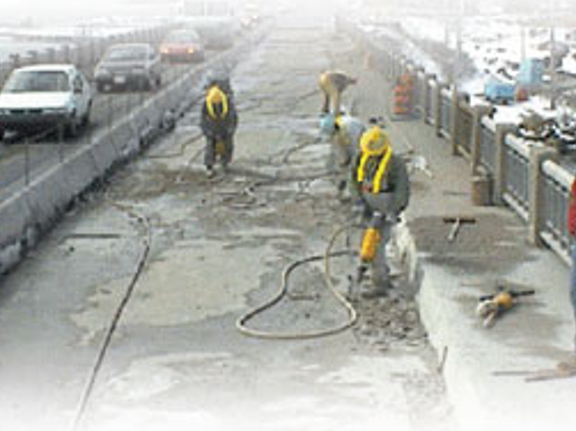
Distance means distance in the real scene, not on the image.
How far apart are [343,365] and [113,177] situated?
1182 centimetres

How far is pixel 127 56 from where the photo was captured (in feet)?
141

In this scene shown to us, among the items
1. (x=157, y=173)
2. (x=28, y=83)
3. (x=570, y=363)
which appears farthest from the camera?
(x=28, y=83)

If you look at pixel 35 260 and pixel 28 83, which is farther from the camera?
pixel 28 83

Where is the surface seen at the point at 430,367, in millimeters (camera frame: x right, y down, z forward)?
(1122, 1204, 10539)

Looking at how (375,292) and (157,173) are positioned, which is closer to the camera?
(375,292)

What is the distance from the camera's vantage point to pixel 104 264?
48.2ft

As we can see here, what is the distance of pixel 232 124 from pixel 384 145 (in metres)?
9.29

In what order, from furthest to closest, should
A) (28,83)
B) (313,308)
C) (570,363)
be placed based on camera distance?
(28,83)
(313,308)
(570,363)

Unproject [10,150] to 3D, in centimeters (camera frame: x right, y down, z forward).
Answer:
(-568, -134, 2735)

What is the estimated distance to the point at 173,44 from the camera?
6162 centimetres

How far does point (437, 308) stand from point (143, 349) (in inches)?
98.0

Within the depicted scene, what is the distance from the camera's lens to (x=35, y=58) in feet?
153

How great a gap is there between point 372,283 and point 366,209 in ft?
3.03

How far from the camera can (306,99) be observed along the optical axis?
37.4 metres

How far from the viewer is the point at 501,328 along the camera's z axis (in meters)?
10.4

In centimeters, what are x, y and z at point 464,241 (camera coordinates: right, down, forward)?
(183, 27, 1387)

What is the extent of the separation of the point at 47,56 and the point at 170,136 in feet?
70.6

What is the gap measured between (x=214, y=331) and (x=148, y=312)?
95 centimetres

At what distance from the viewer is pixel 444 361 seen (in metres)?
10.3

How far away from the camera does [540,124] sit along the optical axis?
72927 millimetres

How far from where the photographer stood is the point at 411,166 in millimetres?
19898
